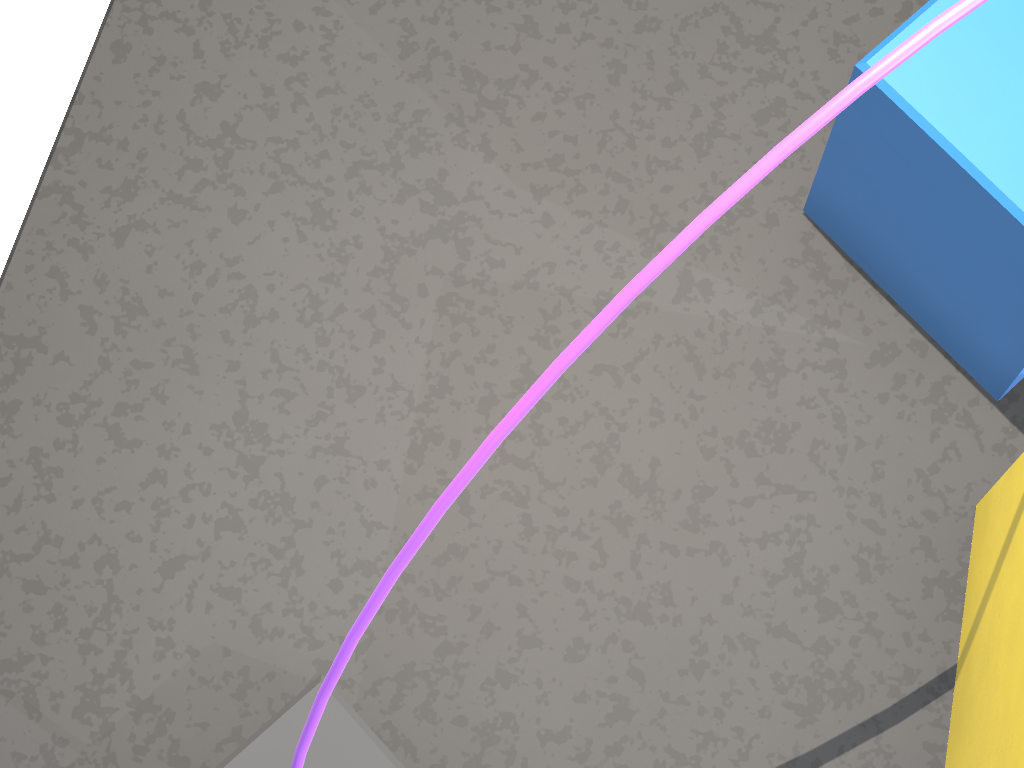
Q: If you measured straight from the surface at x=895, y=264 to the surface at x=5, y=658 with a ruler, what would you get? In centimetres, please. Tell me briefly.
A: Looks like 30.4 cm.
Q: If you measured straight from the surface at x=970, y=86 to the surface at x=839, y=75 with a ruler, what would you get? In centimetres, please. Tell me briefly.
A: Looks like 12.8 cm.
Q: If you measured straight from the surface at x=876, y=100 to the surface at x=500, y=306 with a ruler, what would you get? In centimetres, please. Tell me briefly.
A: Looks like 15.1 cm.
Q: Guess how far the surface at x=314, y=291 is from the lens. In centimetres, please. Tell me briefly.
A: Roughly 68.2 cm from the viewpoint.
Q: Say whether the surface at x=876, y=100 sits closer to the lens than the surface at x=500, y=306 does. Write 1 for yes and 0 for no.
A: 1
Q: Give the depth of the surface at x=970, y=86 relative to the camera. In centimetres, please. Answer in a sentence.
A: It's about 58.0 cm away.
